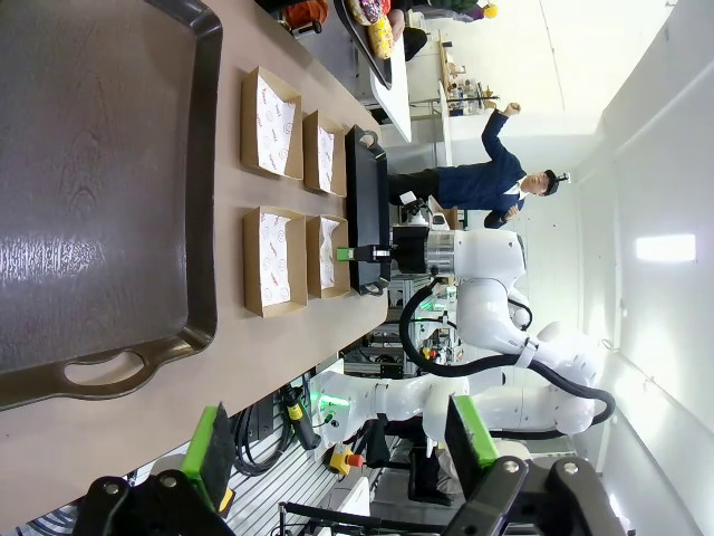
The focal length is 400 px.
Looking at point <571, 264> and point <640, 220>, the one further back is point <571, 264>.
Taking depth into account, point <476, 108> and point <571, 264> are 217 centimetres apart.
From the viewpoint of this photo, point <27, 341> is 22 centimetres away.
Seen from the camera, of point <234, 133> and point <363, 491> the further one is point <363, 491>.
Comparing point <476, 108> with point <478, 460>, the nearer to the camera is point <478, 460>.
